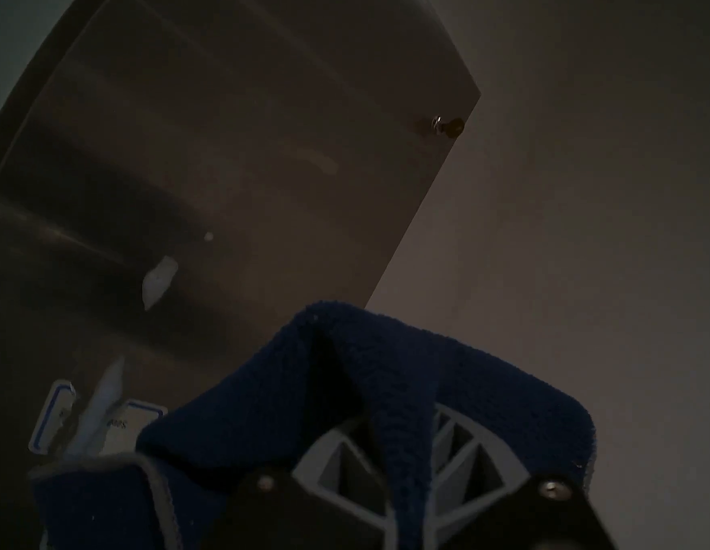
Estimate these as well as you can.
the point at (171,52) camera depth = 230 mm.
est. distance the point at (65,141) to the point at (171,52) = 80 mm.
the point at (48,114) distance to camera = 200 mm.
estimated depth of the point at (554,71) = 578 mm.
